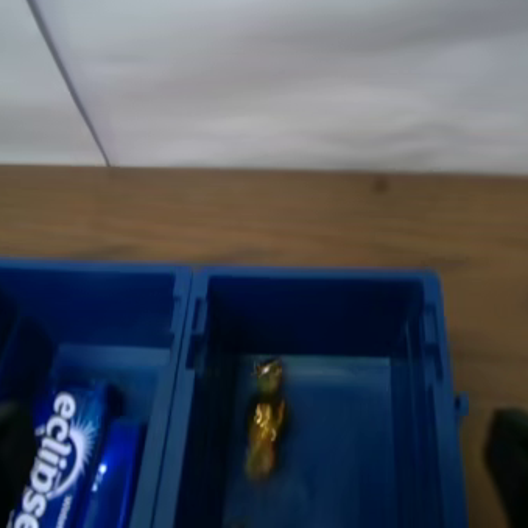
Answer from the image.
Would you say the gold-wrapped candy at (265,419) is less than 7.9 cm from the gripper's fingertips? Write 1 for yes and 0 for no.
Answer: 0
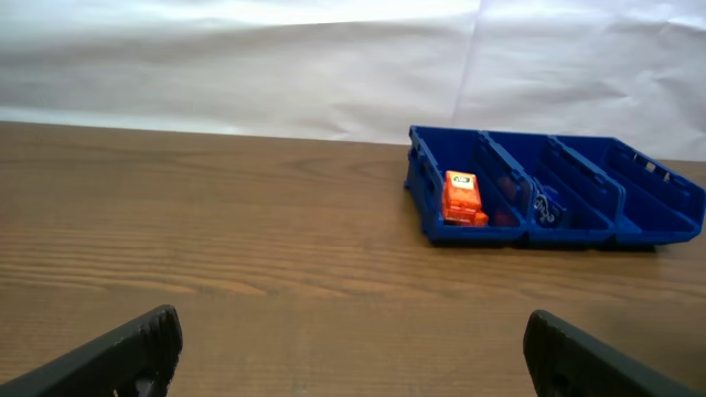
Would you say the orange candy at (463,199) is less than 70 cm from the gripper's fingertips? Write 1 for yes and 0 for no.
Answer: 1
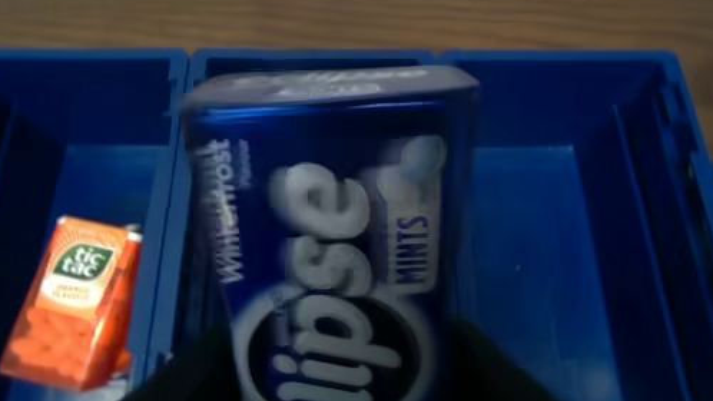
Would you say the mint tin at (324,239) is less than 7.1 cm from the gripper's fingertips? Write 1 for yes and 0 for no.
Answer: 1
